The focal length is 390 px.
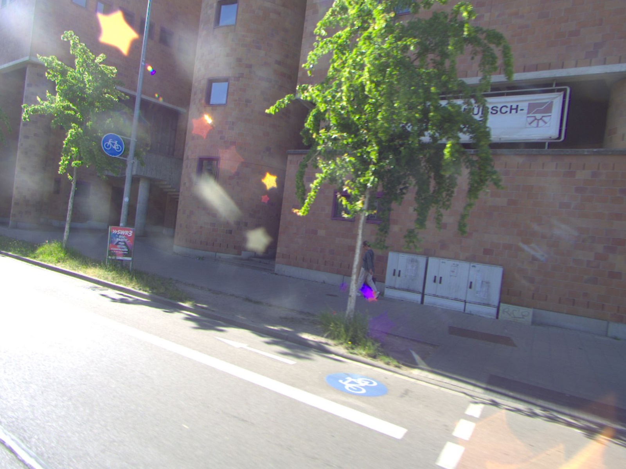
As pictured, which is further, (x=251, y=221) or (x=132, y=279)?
(x=251, y=221)

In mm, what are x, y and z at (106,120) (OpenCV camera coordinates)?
(-6398, -3396, 11872)

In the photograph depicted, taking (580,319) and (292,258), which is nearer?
(580,319)

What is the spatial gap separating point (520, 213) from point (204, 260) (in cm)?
1176

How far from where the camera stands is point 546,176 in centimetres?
1060

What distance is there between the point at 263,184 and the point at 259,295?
25.1 ft

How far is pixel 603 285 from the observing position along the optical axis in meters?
9.84

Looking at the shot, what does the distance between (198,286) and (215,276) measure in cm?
201

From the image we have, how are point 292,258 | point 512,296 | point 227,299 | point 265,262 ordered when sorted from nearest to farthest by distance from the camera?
1. point 227,299
2. point 512,296
3. point 292,258
4. point 265,262

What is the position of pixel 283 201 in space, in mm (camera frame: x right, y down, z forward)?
(-1134, -1191, 14489)

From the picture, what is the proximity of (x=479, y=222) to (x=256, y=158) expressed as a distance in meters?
9.32

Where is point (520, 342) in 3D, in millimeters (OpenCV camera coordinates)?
(4210, 2134, 7933)

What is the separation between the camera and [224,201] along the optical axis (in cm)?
1631

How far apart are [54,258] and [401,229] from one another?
10.6 meters

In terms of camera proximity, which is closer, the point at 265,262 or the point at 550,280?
the point at 550,280

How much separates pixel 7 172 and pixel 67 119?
15.5m

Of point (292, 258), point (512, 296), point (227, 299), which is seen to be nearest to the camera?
point (227, 299)

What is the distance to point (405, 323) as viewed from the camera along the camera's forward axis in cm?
853

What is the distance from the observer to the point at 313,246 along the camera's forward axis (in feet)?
45.4

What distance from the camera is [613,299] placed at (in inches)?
383

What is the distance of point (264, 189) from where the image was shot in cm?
1666

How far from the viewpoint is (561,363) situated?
22.2 ft

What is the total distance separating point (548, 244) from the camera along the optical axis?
34.3 ft
